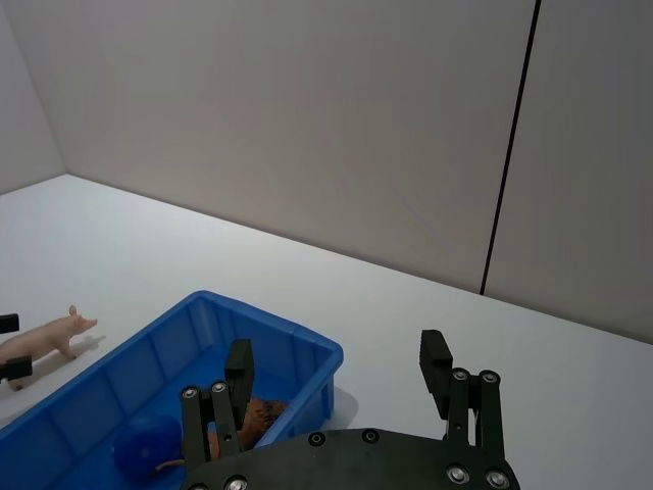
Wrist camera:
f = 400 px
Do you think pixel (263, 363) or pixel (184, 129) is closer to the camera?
pixel (263, 363)
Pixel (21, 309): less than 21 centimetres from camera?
no
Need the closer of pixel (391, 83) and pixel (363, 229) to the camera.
pixel (391, 83)
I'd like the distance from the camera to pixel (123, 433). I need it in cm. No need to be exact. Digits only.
31
